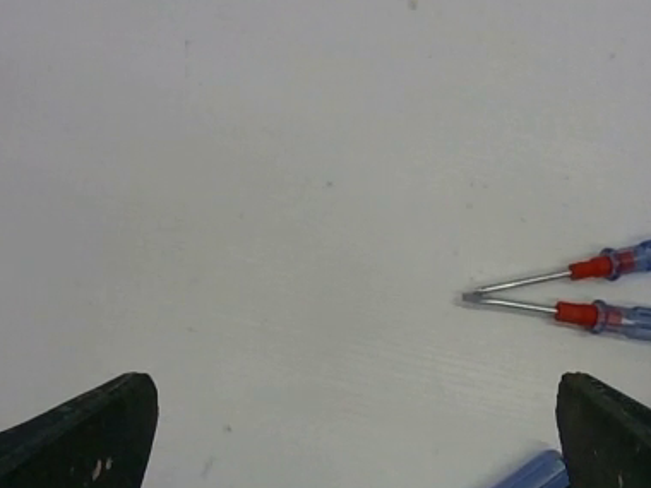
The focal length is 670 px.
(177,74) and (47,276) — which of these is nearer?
(47,276)

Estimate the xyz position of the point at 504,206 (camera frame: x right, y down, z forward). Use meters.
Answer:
(0.109, -0.023, 0.403)

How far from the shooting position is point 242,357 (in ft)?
1.241

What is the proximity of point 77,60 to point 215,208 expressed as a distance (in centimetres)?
12.4

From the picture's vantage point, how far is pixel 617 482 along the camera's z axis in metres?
0.106

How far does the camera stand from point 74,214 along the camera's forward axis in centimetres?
40.0

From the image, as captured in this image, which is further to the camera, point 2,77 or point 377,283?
point 2,77

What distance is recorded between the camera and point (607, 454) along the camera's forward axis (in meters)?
0.112

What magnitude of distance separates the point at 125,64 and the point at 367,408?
252 mm

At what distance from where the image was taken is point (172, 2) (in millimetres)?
437

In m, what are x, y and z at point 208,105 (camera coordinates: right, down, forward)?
(-0.069, -0.082, 0.419)

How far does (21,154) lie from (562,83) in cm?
33.1

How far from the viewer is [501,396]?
1.222 feet

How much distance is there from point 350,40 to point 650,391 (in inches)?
11.07

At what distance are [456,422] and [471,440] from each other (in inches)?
0.54

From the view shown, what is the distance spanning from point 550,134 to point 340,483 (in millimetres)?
247

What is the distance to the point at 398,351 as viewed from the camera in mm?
379

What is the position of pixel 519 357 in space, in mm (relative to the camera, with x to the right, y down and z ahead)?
(114, 66, 379)

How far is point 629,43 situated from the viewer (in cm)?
43.3

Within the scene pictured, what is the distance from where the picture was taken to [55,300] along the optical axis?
15.21 inches

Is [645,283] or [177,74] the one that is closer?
[645,283]
